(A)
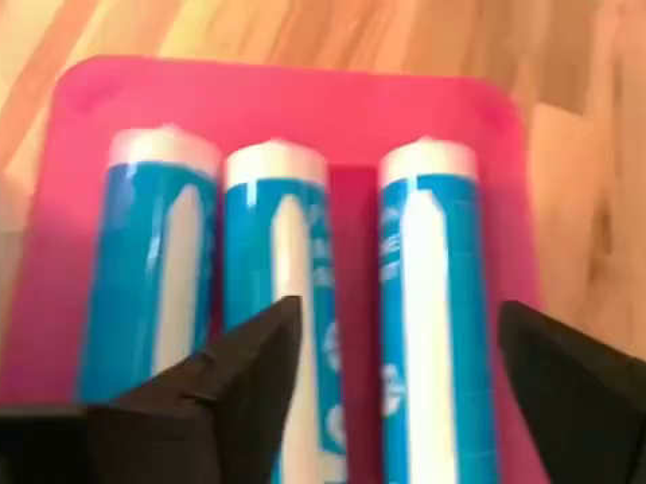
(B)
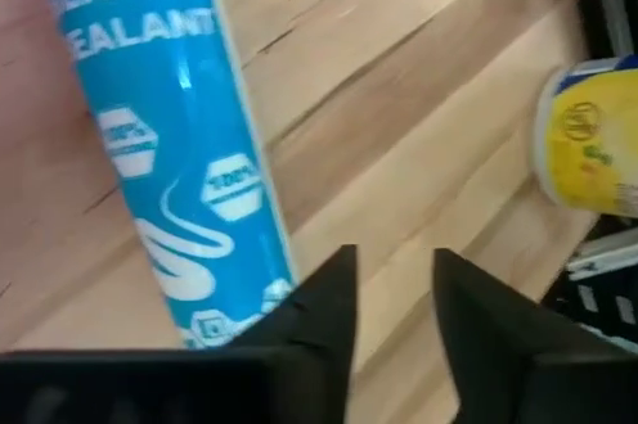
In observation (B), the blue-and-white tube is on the left.
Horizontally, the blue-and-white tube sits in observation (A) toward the right.
